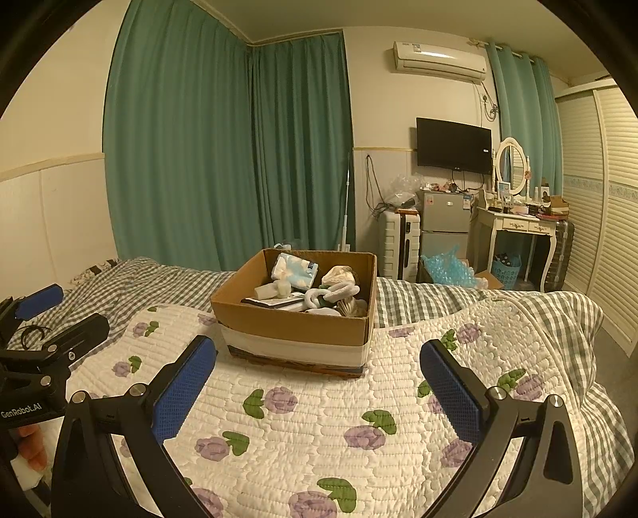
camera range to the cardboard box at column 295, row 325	1 foot.
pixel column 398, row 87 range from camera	5 feet.
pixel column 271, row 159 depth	7 feet.
